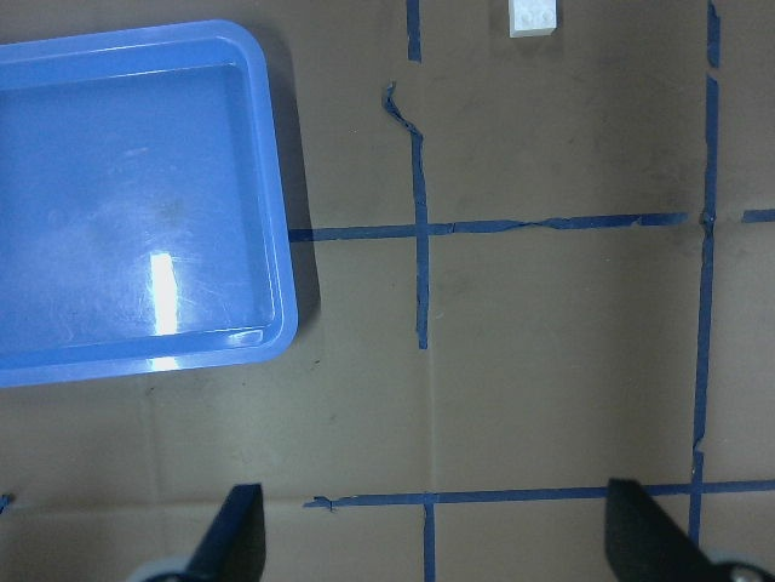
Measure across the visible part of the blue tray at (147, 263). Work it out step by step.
Physical size ≈ 26.2 cm
Edge pixels: (117, 32), (150, 370)
Size in pixels = √((150 - 117)² + (370 - 32)²) = 340 px
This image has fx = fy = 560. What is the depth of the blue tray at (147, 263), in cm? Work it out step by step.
Depth = focal length × physical size / size in pixels = 560 × 26.2 / 340 = 43.2 cm
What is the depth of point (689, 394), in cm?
48.7
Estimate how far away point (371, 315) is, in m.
0.481
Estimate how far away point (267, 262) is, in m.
0.475
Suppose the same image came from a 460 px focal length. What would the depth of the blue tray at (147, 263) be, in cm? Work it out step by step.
Depth = focal length × physical size / size in pixels = 460 × 26.2 / 340 = 35.4 cm
